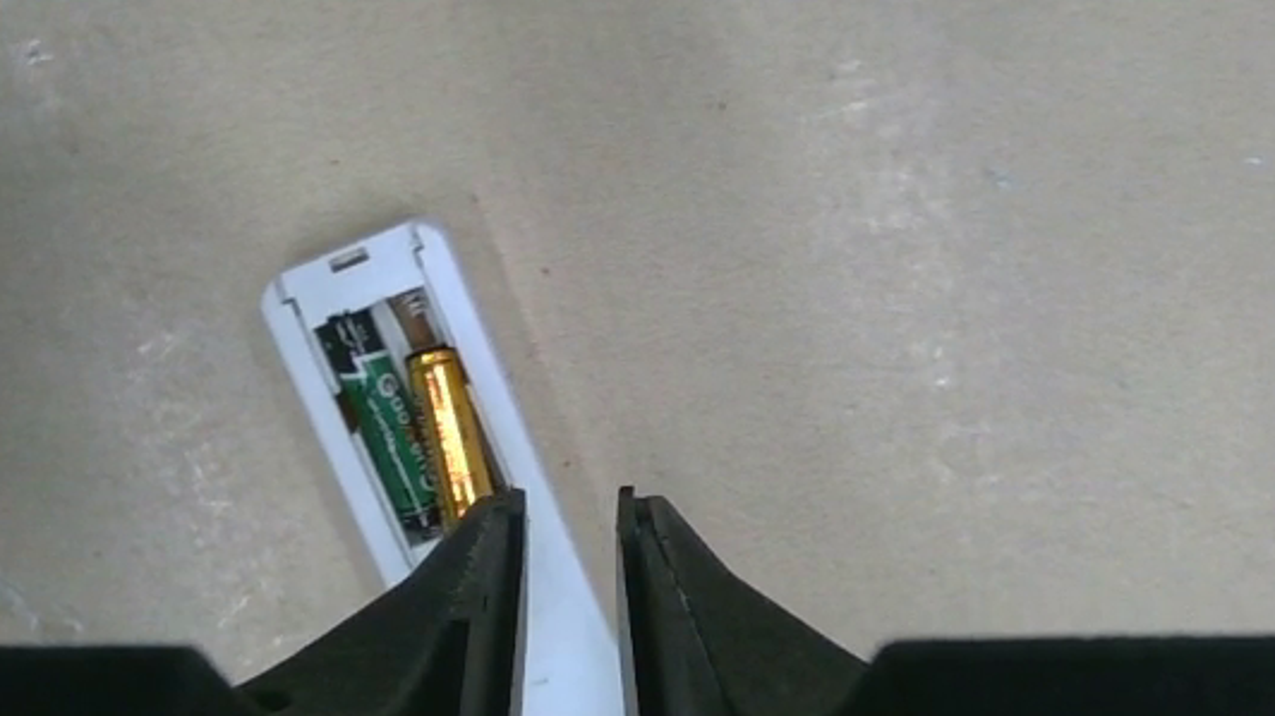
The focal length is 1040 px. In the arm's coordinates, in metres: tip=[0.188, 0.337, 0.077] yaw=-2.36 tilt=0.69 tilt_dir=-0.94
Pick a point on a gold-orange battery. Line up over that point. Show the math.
Gold-orange battery: pixel (451, 432)
Spot straight below the gripper: (537, 391)
Offset right in the image ≈ -0.017 m
Offset up in the image ≈ -0.003 m
Image right, in the arm's axes = (cos(yaw), sin(yaw)) = (cos(-2.36), sin(-2.36)) = (-0.710, -0.704)
Image up, in the arm's axes = (-sin(yaw), cos(yaw)) = (0.704, -0.710)
Move = offset right × image right + offset up × image up = -0.017 × (-0.710, -0.704) + (-0.003) × (0.704, -0.710) = (0.010, 0.014) m
Target = tip + move = (0.188, 0.337) + (0.010, 0.014) = (0.198, 0.351) m
Length of the move = √(0.010² + 0.014²) = 0.017 m
Lined up before moving (within 0.02 m)? 0.017 < 0.02, so yes
